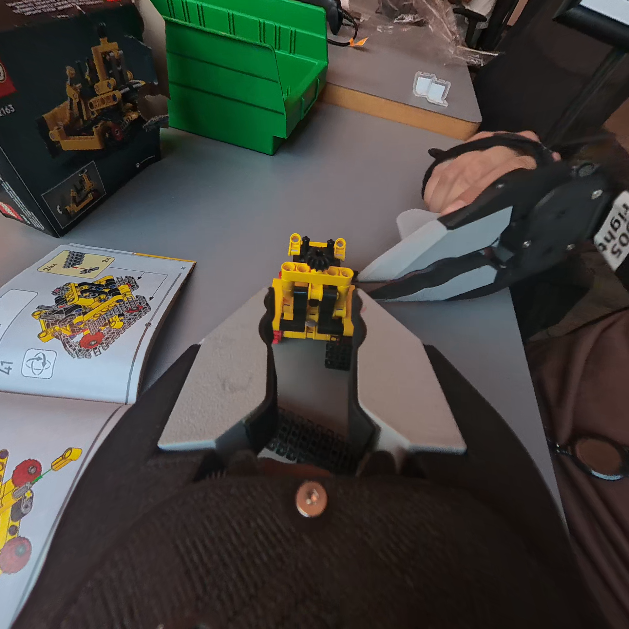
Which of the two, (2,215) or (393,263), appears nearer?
(393,263)

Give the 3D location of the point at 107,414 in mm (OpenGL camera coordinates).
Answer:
(-114, -55, -145)

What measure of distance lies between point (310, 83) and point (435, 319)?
34.1 centimetres

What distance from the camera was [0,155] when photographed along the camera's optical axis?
0.16 m

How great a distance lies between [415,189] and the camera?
1.098 ft

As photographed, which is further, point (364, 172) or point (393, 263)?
point (364, 172)

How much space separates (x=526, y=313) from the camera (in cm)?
60.7

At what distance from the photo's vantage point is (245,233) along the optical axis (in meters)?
0.25

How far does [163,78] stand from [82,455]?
12.82 inches

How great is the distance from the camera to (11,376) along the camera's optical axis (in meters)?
0.15

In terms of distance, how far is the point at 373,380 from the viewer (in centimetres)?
7.9

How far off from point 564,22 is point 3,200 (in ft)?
2.65

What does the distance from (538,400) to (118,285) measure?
14.75 inches

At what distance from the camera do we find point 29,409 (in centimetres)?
14.1

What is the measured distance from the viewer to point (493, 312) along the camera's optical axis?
0.791ft

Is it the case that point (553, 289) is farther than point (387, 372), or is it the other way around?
point (553, 289)

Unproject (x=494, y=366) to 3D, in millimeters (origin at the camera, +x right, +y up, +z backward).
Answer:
(144, -41, -211)

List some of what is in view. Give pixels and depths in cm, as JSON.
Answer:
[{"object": "green bin", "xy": [245, 75], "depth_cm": 26.1}, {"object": "grey table", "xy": [221, 204], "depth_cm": 26.8}, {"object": "lego box", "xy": [68, 119], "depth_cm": 18.6}, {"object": "open instruction booklet", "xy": [85, 323], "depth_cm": 16.4}]
